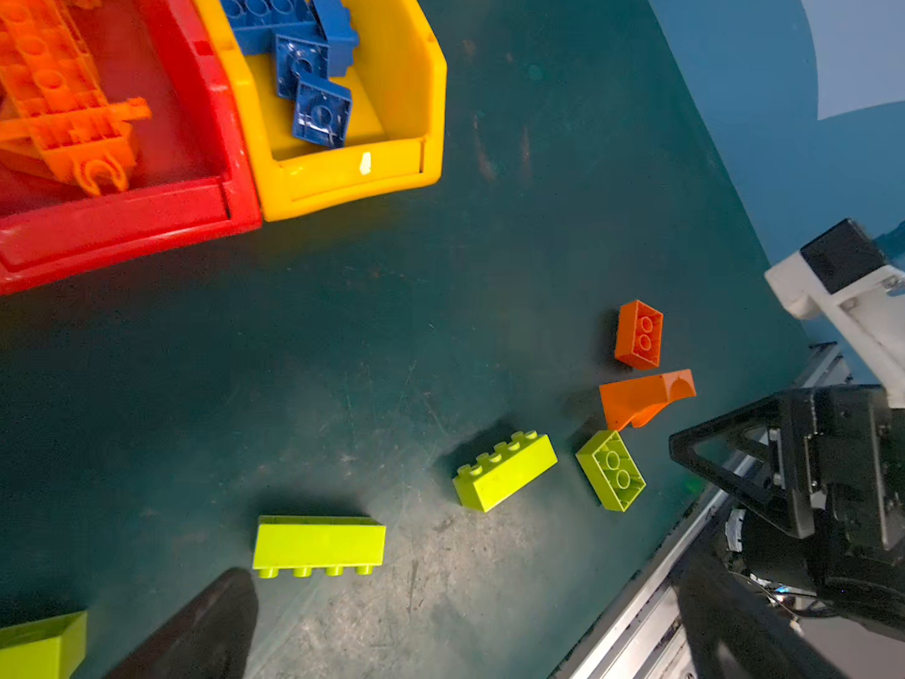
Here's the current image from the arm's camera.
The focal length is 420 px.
which way does the smaller blue brick at (321, 100) need to move to get to the red plastic bin at (14, 231)? left or right?
Left.
In the photo, which way is toward the red plastic bin at (14, 231) for the gripper, vertically speaking?
Up.
To reach where the red plastic bin at (14, 231) sits, must the smaller blue brick at (321, 100) move closer to the camera or farther from the camera?
Closer.
